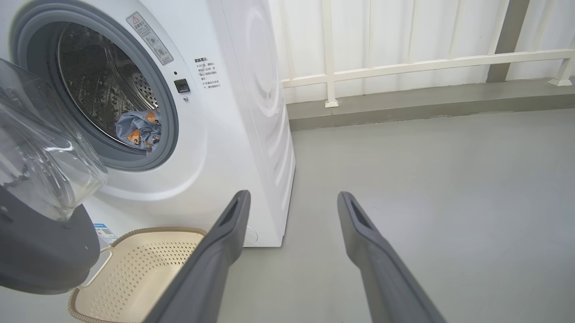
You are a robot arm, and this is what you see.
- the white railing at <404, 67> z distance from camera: 103 cm
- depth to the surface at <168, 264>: 59 cm
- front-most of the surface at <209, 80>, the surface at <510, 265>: the surface at <209, 80>
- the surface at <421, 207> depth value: 61 cm
